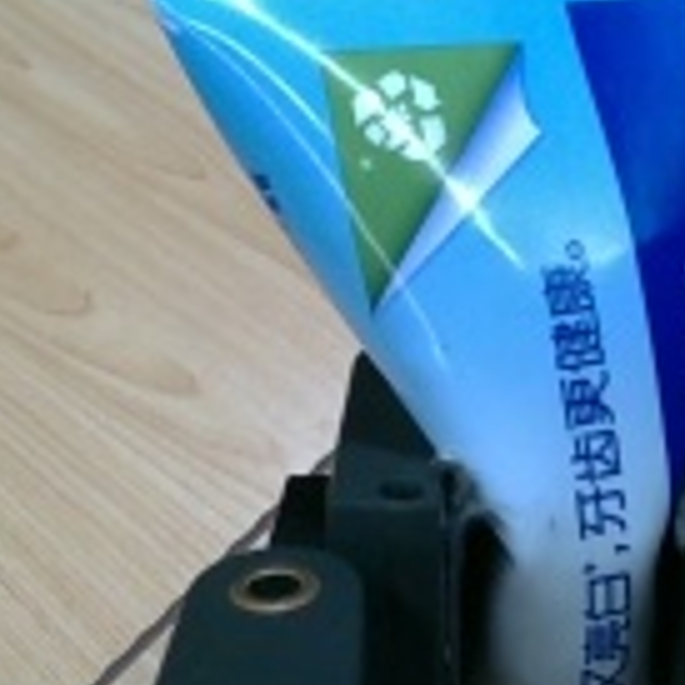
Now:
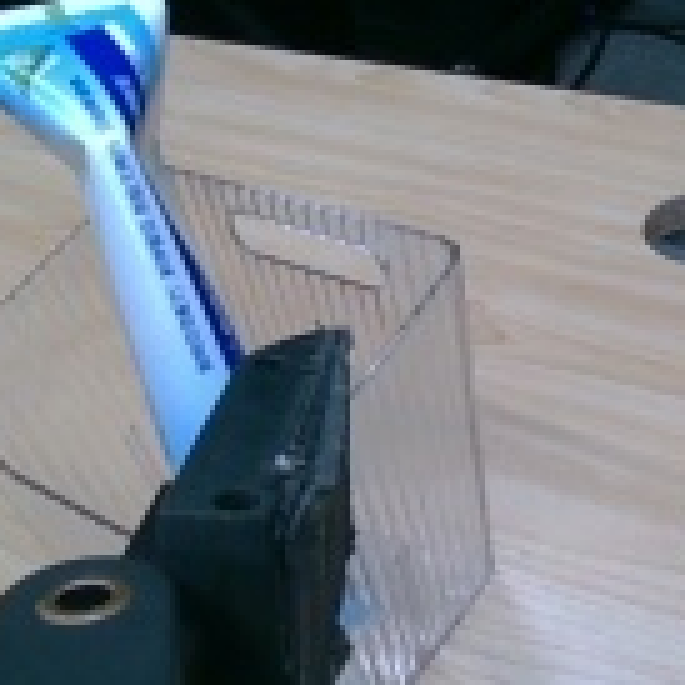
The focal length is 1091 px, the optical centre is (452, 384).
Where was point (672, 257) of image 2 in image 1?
out of view
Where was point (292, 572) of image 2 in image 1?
on the gripper
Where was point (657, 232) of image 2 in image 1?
out of view
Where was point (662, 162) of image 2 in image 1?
out of view
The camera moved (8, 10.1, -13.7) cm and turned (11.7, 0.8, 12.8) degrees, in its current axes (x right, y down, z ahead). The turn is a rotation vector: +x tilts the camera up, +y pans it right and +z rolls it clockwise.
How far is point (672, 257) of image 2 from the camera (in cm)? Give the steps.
Same point in image 1: out of view, so can't triangulate
Estimated depth ≈ 43.4 cm
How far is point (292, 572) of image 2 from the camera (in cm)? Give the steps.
Same point in image 1: it moves with the camera, so can't triangulate
Estimated depth ≈ 7.6 cm
